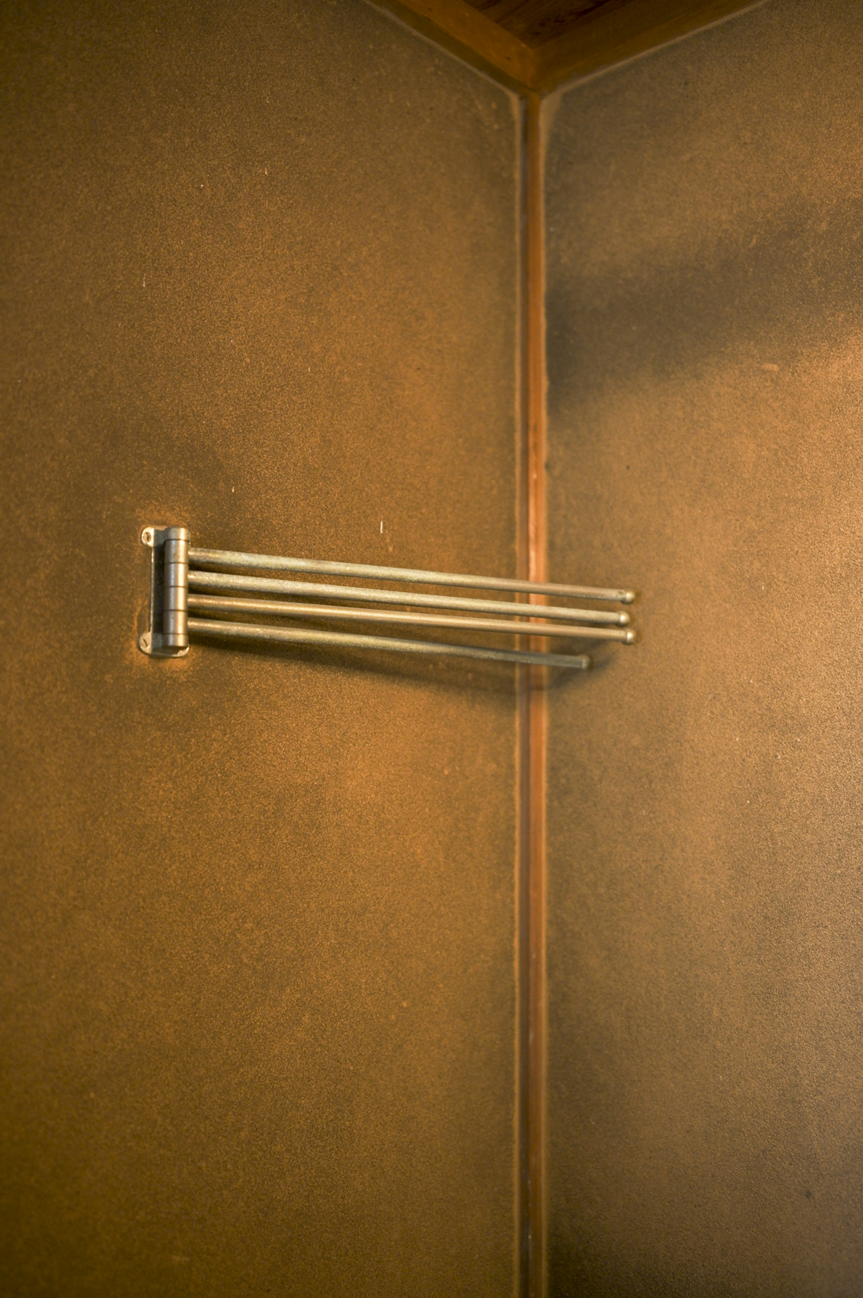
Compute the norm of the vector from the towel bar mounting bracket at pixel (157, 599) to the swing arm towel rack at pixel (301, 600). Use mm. ~156 mm.
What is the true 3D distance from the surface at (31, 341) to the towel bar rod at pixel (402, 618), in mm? ~351 mm.
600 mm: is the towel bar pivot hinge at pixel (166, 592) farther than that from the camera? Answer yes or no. Yes.
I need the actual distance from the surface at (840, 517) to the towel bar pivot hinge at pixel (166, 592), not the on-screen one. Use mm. ~570 mm.
